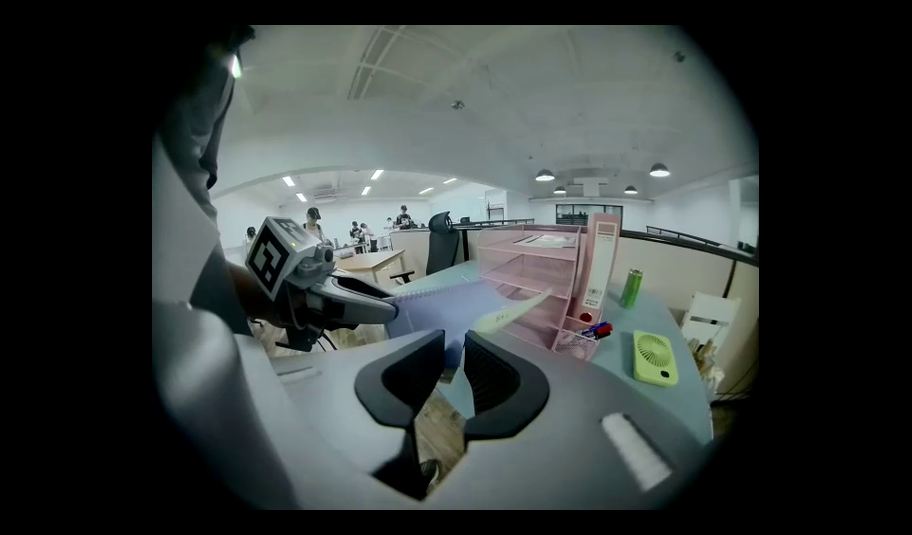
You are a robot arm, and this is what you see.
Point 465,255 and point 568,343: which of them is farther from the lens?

point 465,255

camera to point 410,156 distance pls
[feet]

Approximately 7.4 feet.

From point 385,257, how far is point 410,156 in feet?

Roughly 6.7 feet in a straight line.

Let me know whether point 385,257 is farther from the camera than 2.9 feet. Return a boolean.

True

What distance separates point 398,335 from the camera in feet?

It's 0.5 feet away.

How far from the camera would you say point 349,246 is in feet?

Close to 11.9 feet.

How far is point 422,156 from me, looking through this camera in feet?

Estimated at 7.8 feet.

